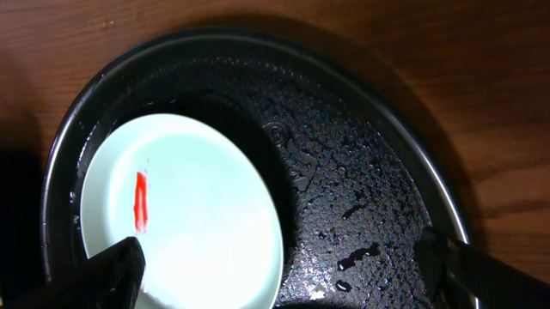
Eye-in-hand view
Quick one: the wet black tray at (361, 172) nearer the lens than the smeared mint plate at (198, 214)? yes
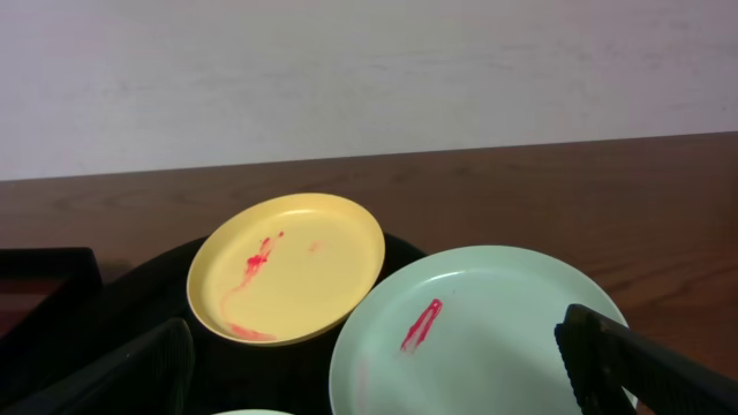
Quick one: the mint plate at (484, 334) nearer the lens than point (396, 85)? yes
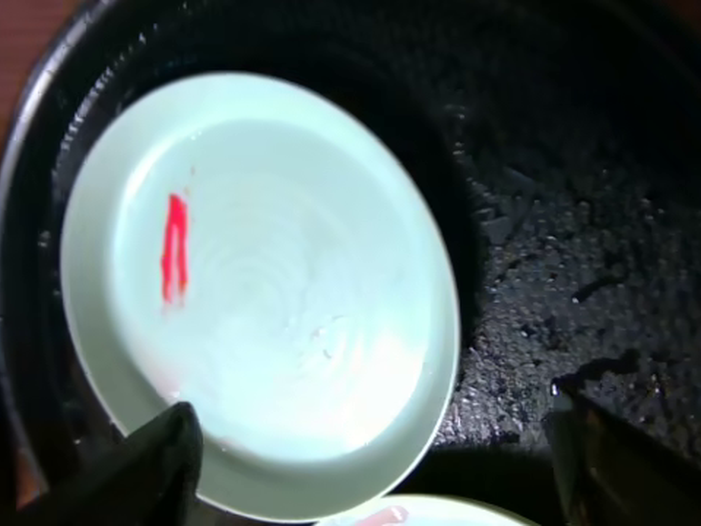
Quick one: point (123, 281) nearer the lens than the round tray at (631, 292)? no
